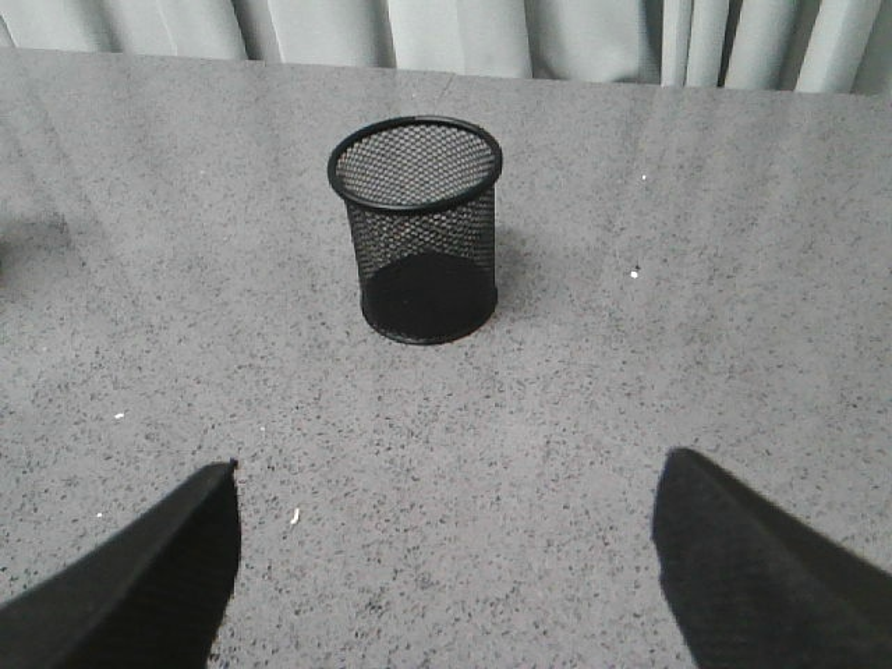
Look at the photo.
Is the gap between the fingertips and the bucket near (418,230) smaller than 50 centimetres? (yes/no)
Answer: yes
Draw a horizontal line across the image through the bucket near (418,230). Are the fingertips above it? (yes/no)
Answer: no
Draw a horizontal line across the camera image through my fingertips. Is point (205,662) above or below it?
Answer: below
